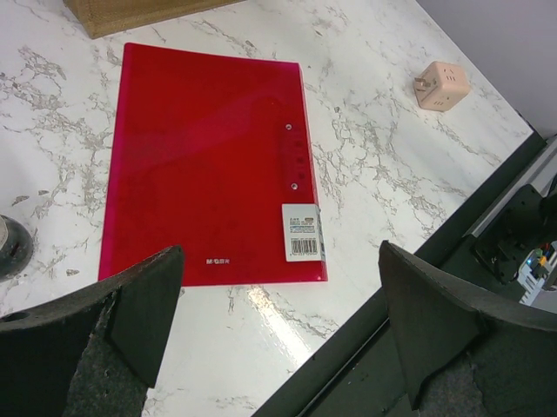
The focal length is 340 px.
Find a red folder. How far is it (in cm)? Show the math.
Position in the image: (211, 177)
Edges: (112, 161), (312, 175)
Size in the image = sqrt((312 - 112)**2 + (175 - 161)**2) = 200 px
Actual size ~ 23.7 cm
Distance from the camera = focal length * actual size / size in the image = 340 * 23.7 / 200 = 40.3 cm
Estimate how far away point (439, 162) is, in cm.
53.5
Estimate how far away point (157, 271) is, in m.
0.119
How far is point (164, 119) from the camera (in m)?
0.414
